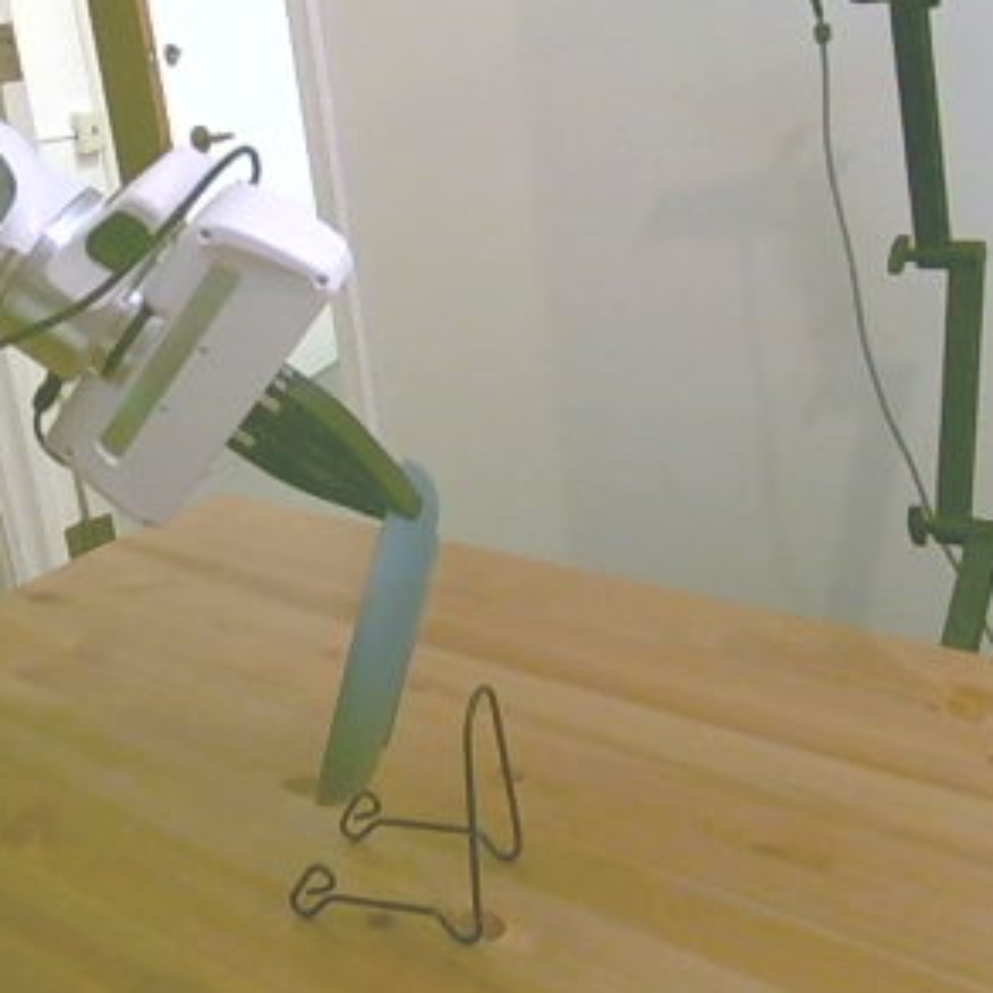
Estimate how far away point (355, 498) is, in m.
0.672
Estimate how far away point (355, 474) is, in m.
0.664
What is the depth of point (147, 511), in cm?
69.9
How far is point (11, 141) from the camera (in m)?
0.635
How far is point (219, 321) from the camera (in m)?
0.630
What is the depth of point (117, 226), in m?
0.600
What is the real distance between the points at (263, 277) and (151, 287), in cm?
5.3
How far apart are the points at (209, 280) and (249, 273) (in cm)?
2.3
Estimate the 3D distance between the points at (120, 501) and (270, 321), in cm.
15.0
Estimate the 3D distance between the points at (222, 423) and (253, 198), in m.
0.117
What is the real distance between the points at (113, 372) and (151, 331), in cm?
2.7
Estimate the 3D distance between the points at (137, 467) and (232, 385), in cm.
8.1
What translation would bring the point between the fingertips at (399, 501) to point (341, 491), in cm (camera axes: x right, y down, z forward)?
-2.9, -0.6, -0.9
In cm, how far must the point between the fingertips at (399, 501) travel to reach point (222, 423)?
9.9
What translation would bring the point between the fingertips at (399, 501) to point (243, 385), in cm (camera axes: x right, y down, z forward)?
-7.6, -6.0, -3.5
